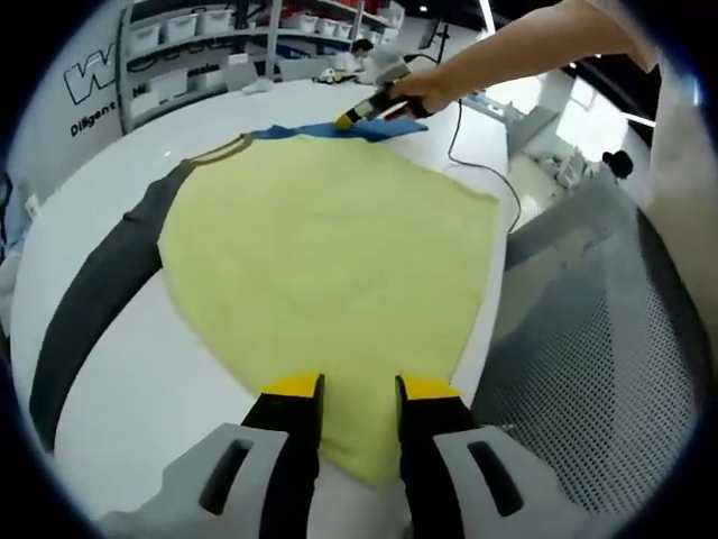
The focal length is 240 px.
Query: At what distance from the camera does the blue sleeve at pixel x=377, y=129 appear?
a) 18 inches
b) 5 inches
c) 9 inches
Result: a
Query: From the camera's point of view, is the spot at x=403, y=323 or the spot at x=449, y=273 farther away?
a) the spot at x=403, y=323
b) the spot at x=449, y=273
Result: b
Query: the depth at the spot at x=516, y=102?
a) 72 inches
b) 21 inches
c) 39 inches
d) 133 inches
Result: d
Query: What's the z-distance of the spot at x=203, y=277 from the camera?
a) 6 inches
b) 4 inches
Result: a
